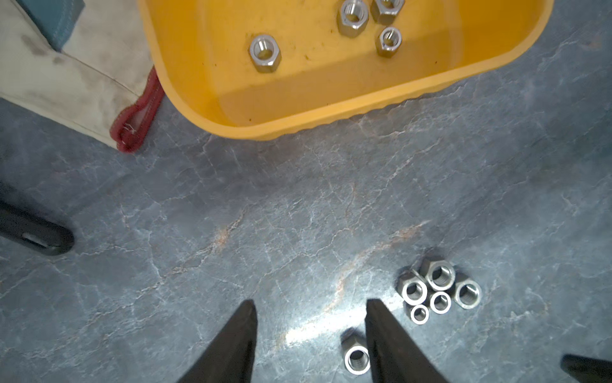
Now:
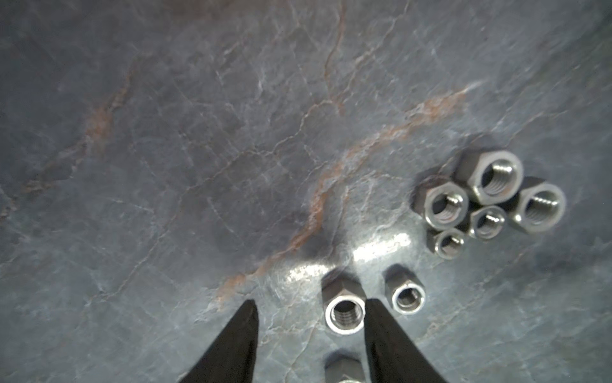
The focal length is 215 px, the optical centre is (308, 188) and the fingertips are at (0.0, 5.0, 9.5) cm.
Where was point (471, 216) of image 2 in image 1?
[430, 297]
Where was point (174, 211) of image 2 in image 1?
[255, 287]
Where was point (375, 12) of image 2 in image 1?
[371, 186]
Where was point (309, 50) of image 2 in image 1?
[338, 203]
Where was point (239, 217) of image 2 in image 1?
[293, 292]
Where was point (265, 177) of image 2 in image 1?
[310, 269]
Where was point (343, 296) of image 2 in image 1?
[355, 346]
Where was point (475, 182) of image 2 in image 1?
[429, 277]
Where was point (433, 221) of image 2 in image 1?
[407, 299]
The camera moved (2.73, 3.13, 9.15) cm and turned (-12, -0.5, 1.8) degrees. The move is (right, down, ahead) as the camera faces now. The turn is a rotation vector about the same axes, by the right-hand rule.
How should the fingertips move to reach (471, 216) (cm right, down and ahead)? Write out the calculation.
Same point in image 1: (430, 297)
Lens distortion: small
Without the rotation = (430, 297) rotated by (12, 0.5, -1.8) degrees = (426, 242)
Parallax in x = 426 - 471 = -45 px
Pixels from centre = 426 - 308 = 118 px
Depth = (focal length * move right - pixels from centre * move ahead) / parallax = (215 * 2.73 - 118 * 9.15) / (-45) = (586.95 - 1079.7) / (-45) = -492.75 / (-45) = 10.9 cm
Right of the camera = (x - centre x) * depth / focal length = (471 - 308) * 10.9 / 215 = 8.3 cm
Down from the camera = (y - centre y) * depth / focal length = (216 - 188) * 10.9 / 215 = 1.4 cm
From the fingertips = (right, down, depth) - fingertips = (8.3, 1.4, 10.9) - (0.0, 5.0, 9.5) = (8.3, -3.6, 1.4) cm
Would closing now pinch that exact spot? no
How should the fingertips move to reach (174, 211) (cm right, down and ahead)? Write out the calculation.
Same point in image 1: (255, 287)
Lens distortion: small
Without the rotation = (255, 287) rotated by (12, 0.5, -1.8) degrees = (263, 238)
Parallax in x = 263 - 174 = 89 px
Pixels from centre = 263 - 308 = -45 px
Depth = (focal length * move right - pixels from centre * move ahead) / parallax = (215 * 2.73 - (-45) * 9.15) / 89 = (586.95 - (-411.75)) / 89 = 998.7 / 89 = 11.2 cm
Right of the camera = (x - centre x) * depth / focal length = (174 - 308) * 11.2 / 215 = -7.0 cm
Down from the camera = (y - centre y) * depth / focal length = (211 - 188) * 11.2 / 215 = 1.2 cm
From the fingertips = (right, down, depth) - fingertips = (-7.0, 1.2, 11.2) - (0.0, 5.0, 9.5) = (-7.0, -3.8, 1.7) cm
Would closing now pinch that exact spot? no
